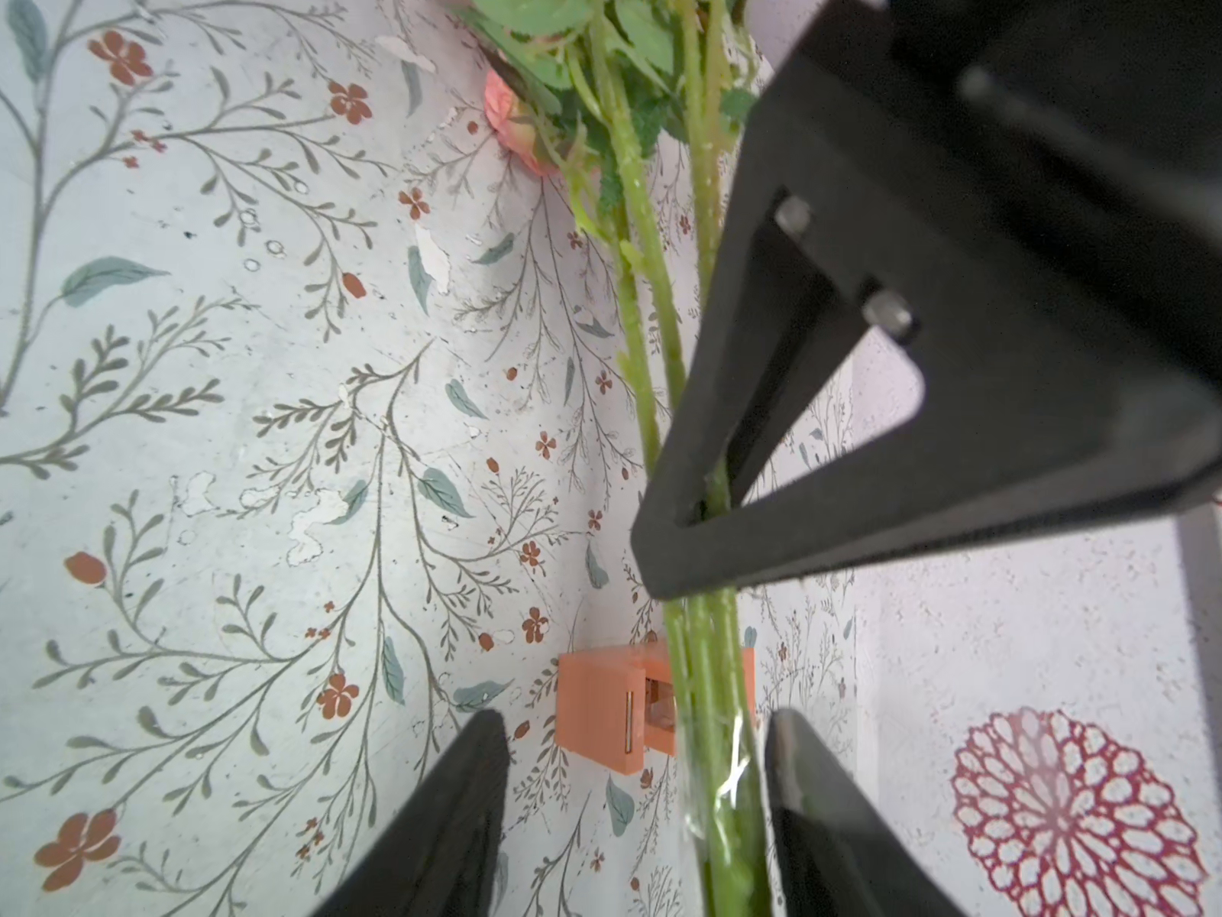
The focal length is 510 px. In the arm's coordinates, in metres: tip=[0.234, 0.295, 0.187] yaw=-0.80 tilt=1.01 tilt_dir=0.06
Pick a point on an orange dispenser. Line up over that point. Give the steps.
Orange dispenser: at (615, 682)
Going straight down, the gripper lands at: (339, 650)
Error right in the picture ≈ 0.113 m
Error up in the picture ≈ -0.019 m
Picture right, in the arm's axes = (cos(yaw), sin(yaw)) = (cos(-0.80), sin(-0.80)) = (0.697, -0.717)
Picture up, in the arm's axes = (-sin(yaw), cos(yaw)) = (0.717, 0.697)
Move = error right * picture right + error up * picture up = 0.113 * (0.697, -0.717) + (-0.019) * (0.717, 0.697) = (0.065, -0.094) m
Target = tip + move = (0.234, 0.295) + (0.065, -0.094) = (0.299, 0.201) m
Distance to move = sqrt(0.065^2 + (-0.094)^2) = 0.114 m
Lined up to begin with (within 0.02 m)? 0.114 >= 0.02, so no
